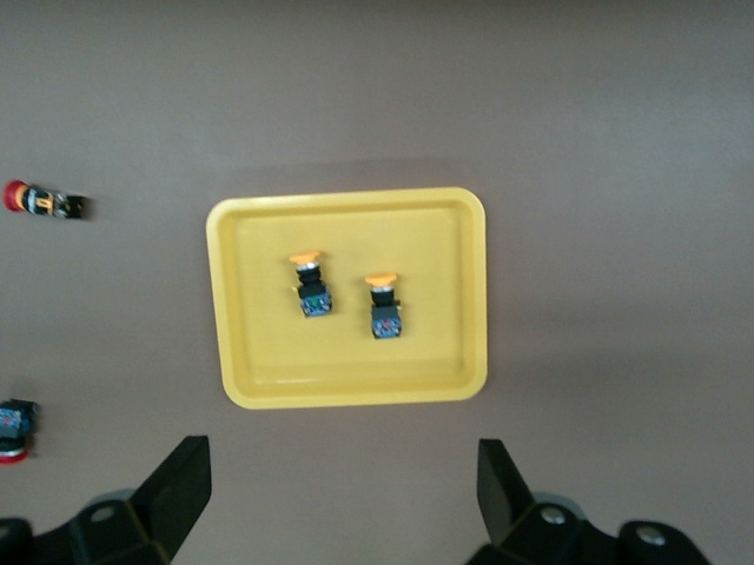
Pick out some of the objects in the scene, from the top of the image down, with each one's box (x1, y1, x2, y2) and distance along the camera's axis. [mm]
- toy figurine with orange hat: [2, 180, 86, 219], 539 mm
- yellow tray: [206, 188, 487, 408], 600 mm
- toy figurine with orange hat: [289, 251, 332, 317], 557 mm
- toy figurine with orange hat: [365, 273, 402, 339], 561 mm
- toy figurine with orange hat: [0, 399, 38, 464], 580 mm

